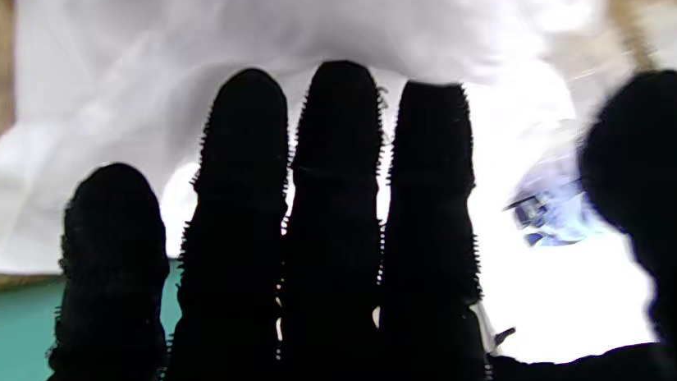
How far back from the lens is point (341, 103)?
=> Roughly 3.8 inches from the viewpoint.
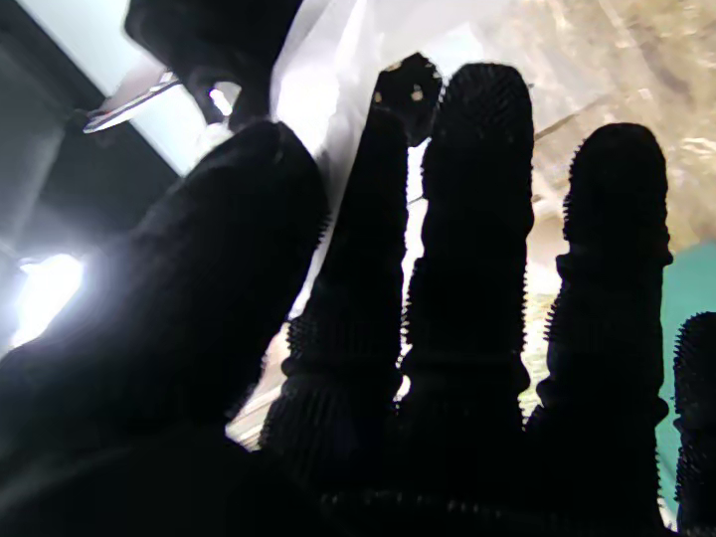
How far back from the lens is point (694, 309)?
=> Roughly 14.5 inches from the viewpoint.
